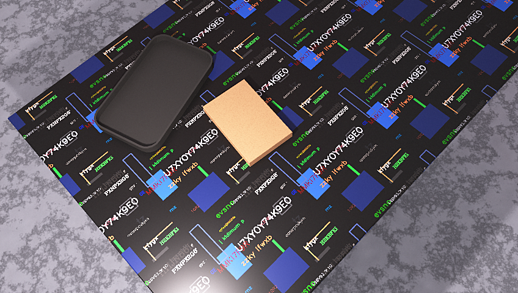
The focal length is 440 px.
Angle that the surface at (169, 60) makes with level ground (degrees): 0
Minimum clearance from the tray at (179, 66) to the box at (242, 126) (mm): 40
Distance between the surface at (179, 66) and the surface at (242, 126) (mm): 234
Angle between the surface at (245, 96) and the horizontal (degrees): 0
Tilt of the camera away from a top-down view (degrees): 25
